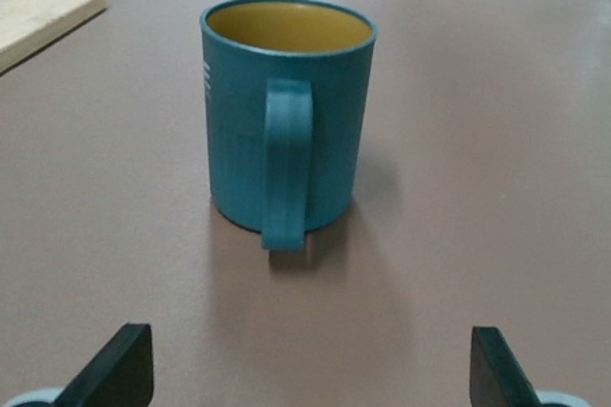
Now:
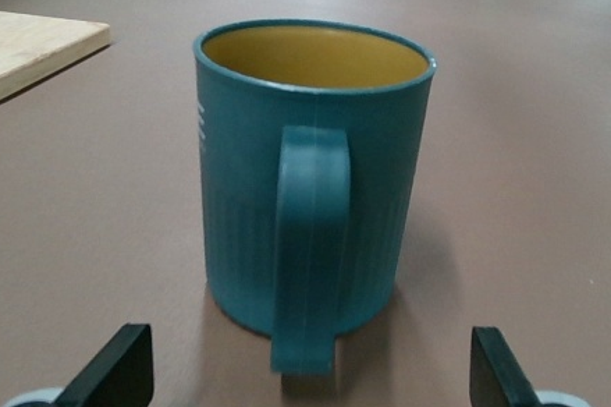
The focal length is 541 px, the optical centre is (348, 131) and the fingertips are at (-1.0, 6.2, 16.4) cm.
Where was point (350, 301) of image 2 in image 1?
[316, 204]
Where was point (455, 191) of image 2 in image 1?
[406, 130]
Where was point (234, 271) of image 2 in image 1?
[233, 184]
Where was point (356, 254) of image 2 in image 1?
[320, 171]
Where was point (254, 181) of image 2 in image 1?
[247, 118]
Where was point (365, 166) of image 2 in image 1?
[325, 107]
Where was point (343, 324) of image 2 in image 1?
[311, 222]
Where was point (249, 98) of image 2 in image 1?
[242, 59]
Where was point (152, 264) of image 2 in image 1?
[167, 185]
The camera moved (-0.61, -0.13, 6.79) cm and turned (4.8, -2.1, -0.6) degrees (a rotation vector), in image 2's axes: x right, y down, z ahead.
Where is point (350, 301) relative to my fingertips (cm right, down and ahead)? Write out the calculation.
Match in image 1: (316, 204)
Lens distortion: small
Without the rotation = (316, 204) rotated by (-4.8, 2.1, 0.6) degrees = (335, 250)
Disparity in y = 250 - 301 = -51 px
Pixels from centre = 250 - 131 = 119 px
Depth = (focal length · move down - pixels from centre · move ahead) / disparity = (541 · (-0.13) - 119 · 6.79) / (-51) = (-70.33 - 808.01) / (-51) = -878.34 / (-51) = 17.2 cm
Right of the camera = (x - centre x) · depth / focal length = (350 - 348) · 17.2 / 541 = 0.1 cm
Down from the camera = (y - centre y) · depth / focal length = (301 - 131) · 17.2 / 541 = 5.4 cm
Offset = (right, down, depth) - fingertips = (0.1, 5.4, 17.2) - (-1.0, 6.2, 16.4) = (1.1, -0.8, 0.8) cm
Between the fingers? maybe
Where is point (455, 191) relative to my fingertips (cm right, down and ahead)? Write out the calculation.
Match in image 1: (406, 130)
Lens distortion: small
Without the rotation = (406, 130) rotated by (-4.8, 2.1, 0.6) degrees = (426, 176)
Disparity in x = 426 - 455 = -29 px
Pixels from centre = 426 - 348 = 78 px
Depth = (focal length · move right - pixels from centre · move ahead) / disparity = (541 · (-0.61) - 78 · 6.79) / (-29) = (-330.01 - 529.62) / (-29) = -859.63 / (-29) = 29.6 cm
Right of the camera = (x - centre x) · depth / focal length = (455 - 348) · 29.6 / 541 = 5.9 cm
Down from the camera = (y - centre y) · depth / focal length = (191 - 131) · 29.6 / 541 = 3.3 cm
Offset = (right, down, depth) - fingertips = (5.9, 3.3, 29.6) - (-1.0, 6.2, 16.4) = (6.9, -2.9, 13.2) cm
Between the fingers? no
